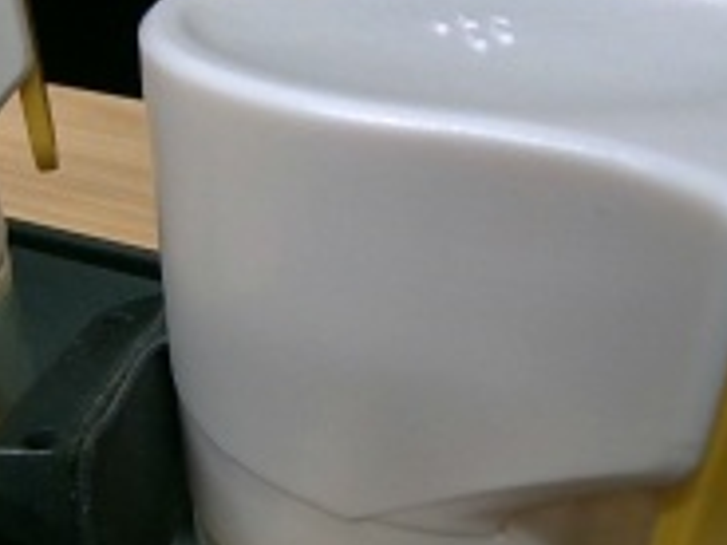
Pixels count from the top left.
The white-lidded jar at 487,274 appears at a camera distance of 5 cm.
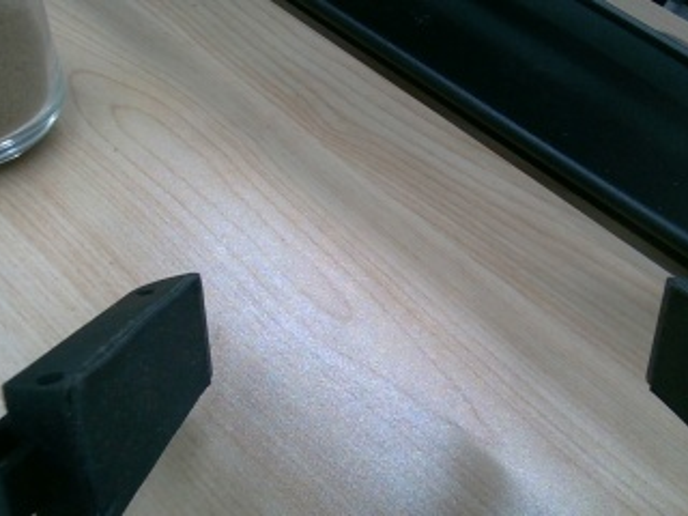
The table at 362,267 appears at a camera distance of 14 cm.
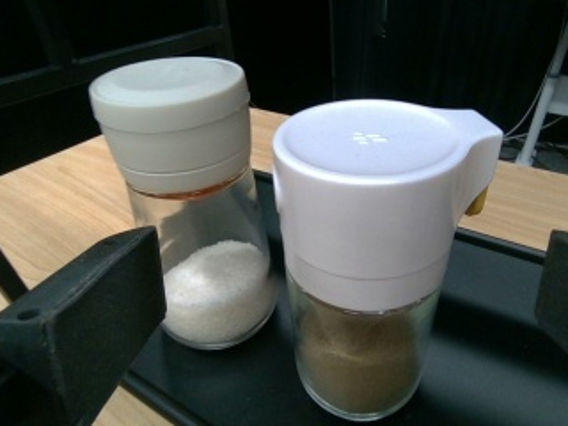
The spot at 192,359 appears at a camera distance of 21 cm.
